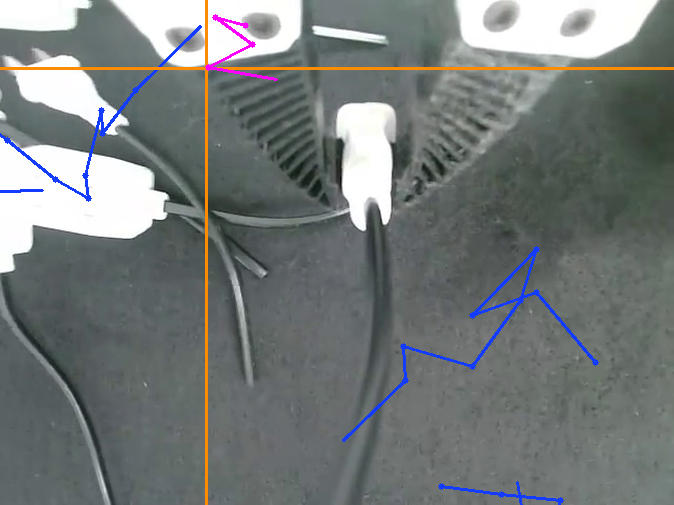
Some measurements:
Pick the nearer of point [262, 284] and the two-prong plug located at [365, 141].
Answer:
two-prong plug located at [365, 141]
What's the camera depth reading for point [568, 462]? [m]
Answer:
0.210
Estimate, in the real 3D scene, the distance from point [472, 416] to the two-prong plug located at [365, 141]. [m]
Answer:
0.142
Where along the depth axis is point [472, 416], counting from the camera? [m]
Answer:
0.210
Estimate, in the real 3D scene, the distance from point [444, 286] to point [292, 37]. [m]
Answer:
0.149
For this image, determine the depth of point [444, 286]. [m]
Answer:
0.207
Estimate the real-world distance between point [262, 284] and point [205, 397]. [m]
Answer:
0.056
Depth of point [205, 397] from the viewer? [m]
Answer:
0.212
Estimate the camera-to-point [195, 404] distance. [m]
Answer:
0.212
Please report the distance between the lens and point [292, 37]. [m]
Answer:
0.075
